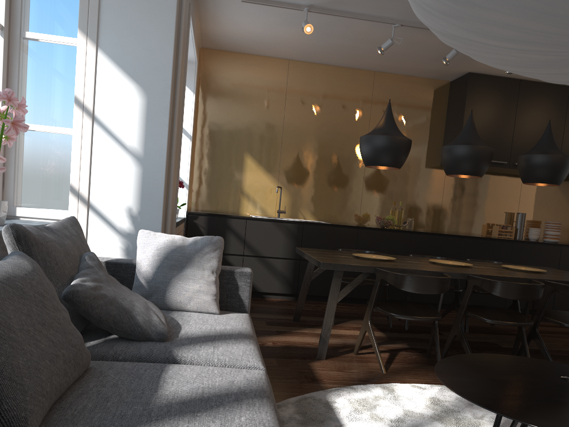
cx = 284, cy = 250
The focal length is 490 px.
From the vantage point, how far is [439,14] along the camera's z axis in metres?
1.17

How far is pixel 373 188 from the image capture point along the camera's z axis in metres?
6.20

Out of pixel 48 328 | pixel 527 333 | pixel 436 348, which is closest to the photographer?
pixel 48 328

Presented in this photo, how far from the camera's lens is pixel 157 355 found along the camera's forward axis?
6.22ft

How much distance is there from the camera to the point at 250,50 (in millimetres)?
5686

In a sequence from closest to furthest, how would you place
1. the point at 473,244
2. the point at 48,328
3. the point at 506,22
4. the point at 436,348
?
the point at 506,22, the point at 48,328, the point at 436,348, the point at 473,244

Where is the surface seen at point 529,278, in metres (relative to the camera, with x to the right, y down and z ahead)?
(1.79, 0.20, 3.59)

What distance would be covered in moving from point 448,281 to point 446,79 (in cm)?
384

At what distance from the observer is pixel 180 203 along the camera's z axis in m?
5.43

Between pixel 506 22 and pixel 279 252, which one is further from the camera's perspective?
pixel 279 252

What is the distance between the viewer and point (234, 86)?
5.84 m

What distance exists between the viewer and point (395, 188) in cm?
624

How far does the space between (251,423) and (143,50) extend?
2470 mm

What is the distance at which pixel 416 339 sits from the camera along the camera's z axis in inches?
167

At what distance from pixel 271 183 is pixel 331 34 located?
72.4 inches

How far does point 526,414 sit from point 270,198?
476 cm

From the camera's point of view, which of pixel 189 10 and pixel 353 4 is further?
pixel 353 4

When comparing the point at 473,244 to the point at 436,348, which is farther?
the point at 473,244

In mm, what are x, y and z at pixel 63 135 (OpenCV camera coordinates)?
(-8873, -4598, 19739)

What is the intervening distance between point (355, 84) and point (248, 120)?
140cm

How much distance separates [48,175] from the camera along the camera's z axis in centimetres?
1986

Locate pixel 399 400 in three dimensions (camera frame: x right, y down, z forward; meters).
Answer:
(0.65, 0.84, 2.76)

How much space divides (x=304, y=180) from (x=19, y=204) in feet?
81.9
